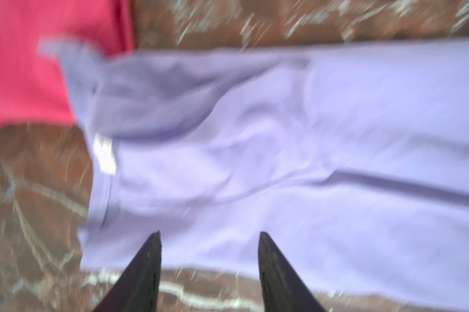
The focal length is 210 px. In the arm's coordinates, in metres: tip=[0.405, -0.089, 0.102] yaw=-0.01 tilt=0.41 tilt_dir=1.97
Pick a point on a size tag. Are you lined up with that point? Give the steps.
Size tag: at (110, 167)
Spot straight below the gripper: (223, 182)
Gap right in the picture: about -0.104 m
Gap up in the picture: about 0.008 m
Picture right, in the arm's axes = (cos(yaw), sin(yaw)) = (cos(-0.01), sin(-0.01)) = (1.000, -0.010)
Picture up, in the arm's axes = (-sin(yaw), cos(yaw)) = (0.010, 1.000)
Move = gap right * picture right + gap up * picture up = -0.104 * (1.000, -0.010) + 0.008 * (0.010, 1.000) = (-0.104, 0.009) m
Target = tip + move = (0.405, -0.089) + (-0.104, 0.009) = (0.301, -0.080) m
Distance to move = sqrt((-0.104)^2 + 0.009^2) = 0.104 m
Lined up (within 0.02 m)? 0.104 >= 0.02, so no
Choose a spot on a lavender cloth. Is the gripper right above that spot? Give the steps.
Lavender cloth: at (340, 148)
Spot straight below the gripper: (223, 182)
Gap right in the picture: about 0.091 m
Gap up in the picture: about 0.029 m
Picture right, in the arm's axes = (cos(yaw), sin(yaw)) = (cos(-0.01), sin(-0.01)) = (1.000, -0.010)
Picture up, in the arm's axes = (-sin(yaw), cos(yaw)) = (0.010, 1.000)
Move = gap right * picture right + gap up * picture up = 0.091 * (1.000, -0.010) + 0.029 * (0.010, 1.000) = (0.091, 0.028) m
Target = tip + move = (0.405, -0.089) + (0.091, 0.028) = (0.496, -0.061) m
Distance to move = sqrt(0.091^2 + 0.028^2) = 0.095 m
Lined up (within 0.02 m)? 0.095 >= 0.02, so no
